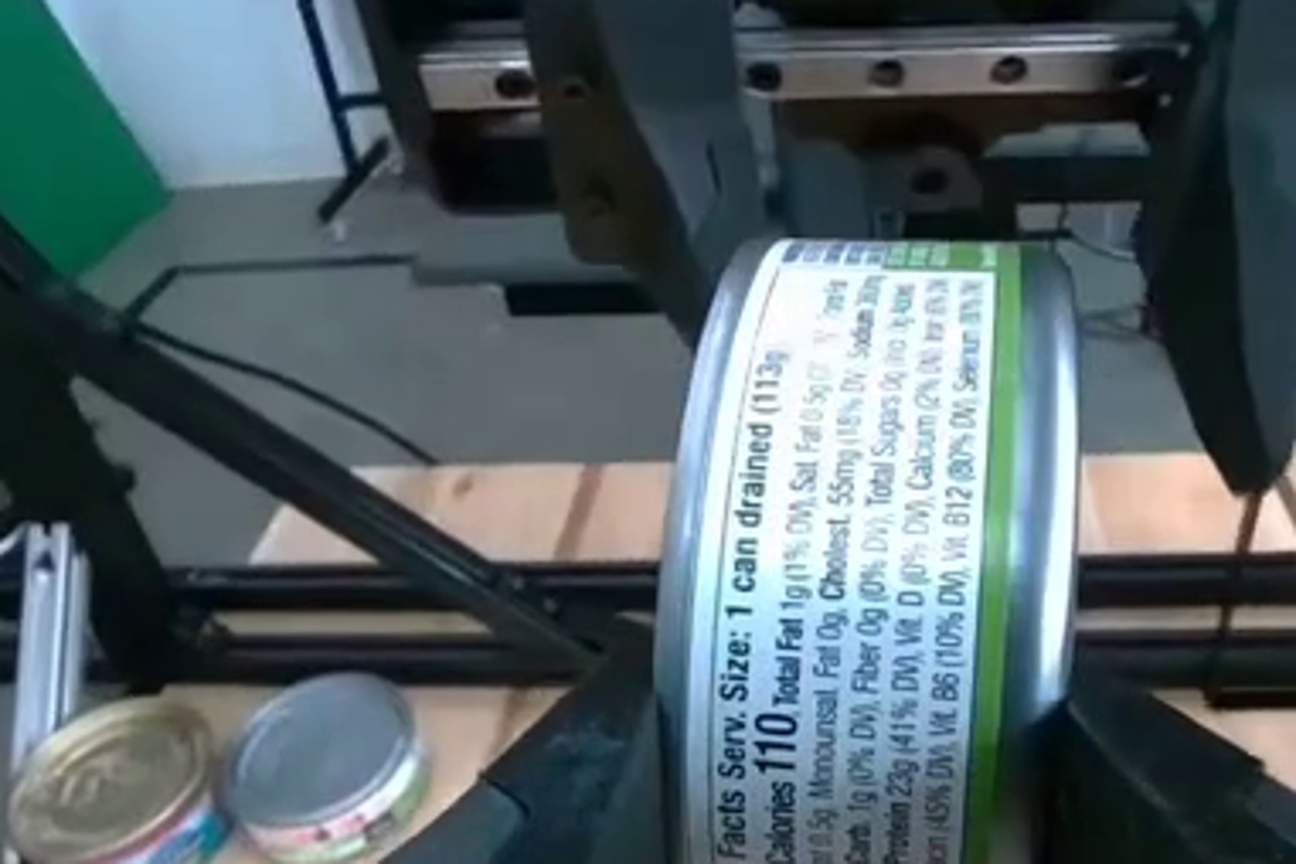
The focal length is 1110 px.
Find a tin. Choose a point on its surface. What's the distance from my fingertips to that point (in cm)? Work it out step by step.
Where the fingertips would meet: at (860, 686), depth ≈ 10.9 cm
Tin: at (872, 535), depth ≈ 9.1 cm
Forward = object depth − fingertip depth = 9.1 − 10.9 = -1.8 cm
Right of the fingertips ≈ -0.1 cm
Down from the fingertips ≈ -1.5 cm
Straight-line distance = √(forward² + right² + down²) = √((-1.8)² + (-0.1)² + (-1.5)²) = 2.3 cm
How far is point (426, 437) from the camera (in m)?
2.315
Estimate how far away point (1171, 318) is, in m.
0.171
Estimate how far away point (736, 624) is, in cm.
9.1
